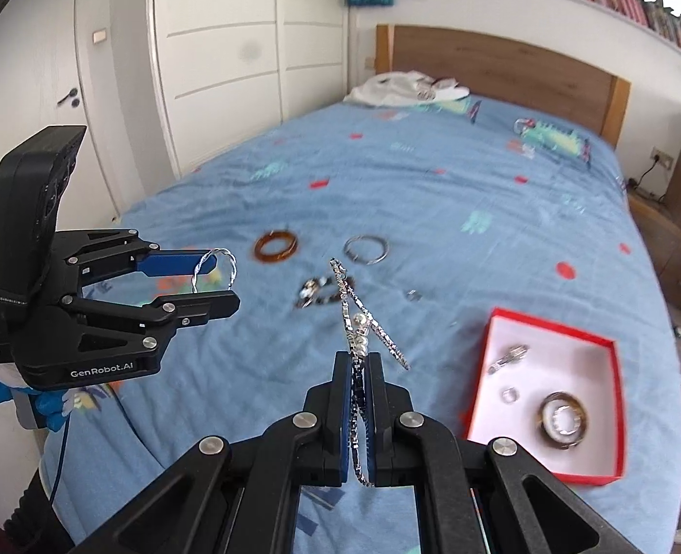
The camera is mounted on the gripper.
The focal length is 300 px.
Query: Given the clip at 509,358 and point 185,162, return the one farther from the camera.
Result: Point 185,162.
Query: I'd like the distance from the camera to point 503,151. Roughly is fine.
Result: 87 cm.
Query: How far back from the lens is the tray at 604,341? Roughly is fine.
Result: 29 cm.
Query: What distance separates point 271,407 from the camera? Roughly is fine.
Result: 31 cm.
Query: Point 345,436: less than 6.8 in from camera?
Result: Yes.
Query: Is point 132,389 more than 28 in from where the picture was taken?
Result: No.
